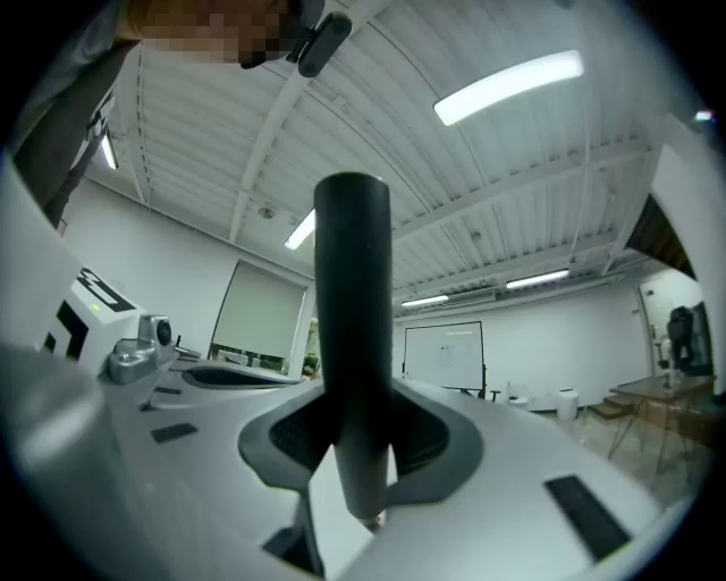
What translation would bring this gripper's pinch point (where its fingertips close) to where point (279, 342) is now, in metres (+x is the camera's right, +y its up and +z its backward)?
(-1.655, -0.922, -2.930)

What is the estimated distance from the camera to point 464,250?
2451mm

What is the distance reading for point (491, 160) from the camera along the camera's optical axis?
1161 mm

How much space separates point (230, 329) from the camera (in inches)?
96.70

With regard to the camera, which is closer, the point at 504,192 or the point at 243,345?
the point at 504,192

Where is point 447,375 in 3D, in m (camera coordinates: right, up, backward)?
(1.100, -1.120, -2.040)

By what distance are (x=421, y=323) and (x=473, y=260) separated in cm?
259.2

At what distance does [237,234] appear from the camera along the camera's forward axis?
2.440 m

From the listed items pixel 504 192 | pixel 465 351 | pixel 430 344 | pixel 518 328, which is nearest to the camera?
pixel 504 192

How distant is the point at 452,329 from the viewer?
2.223 metres

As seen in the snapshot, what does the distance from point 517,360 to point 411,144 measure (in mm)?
4200

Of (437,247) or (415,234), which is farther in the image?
(437,247)

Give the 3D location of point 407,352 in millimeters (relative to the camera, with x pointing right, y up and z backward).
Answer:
(662, -952, -2560)

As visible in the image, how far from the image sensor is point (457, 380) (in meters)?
1.921

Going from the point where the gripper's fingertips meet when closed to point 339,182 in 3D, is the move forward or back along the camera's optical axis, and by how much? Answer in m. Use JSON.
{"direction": "back", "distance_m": 0.037}

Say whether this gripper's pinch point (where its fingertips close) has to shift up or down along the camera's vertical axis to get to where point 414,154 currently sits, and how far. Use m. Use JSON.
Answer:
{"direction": "up", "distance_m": 1.318}

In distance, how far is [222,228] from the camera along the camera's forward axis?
228.8 centimetres

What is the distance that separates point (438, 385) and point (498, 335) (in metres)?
2.331

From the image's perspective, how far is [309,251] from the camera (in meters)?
2.950

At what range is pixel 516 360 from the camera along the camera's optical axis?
9.051 feet

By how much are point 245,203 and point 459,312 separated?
15.493 ft

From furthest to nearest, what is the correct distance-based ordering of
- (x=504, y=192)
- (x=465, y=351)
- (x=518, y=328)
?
1. (x=518, y=328)
2. (x=465, y=351)
3. (x=504, y=192)

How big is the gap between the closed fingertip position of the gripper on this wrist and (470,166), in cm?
201.2

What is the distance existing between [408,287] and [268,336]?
3013mm

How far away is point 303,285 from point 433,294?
9.910 ft

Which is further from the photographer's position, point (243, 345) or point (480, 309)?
point (480, 309)

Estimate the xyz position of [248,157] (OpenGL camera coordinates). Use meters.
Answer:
(-1.224, 1.415, -1.310)
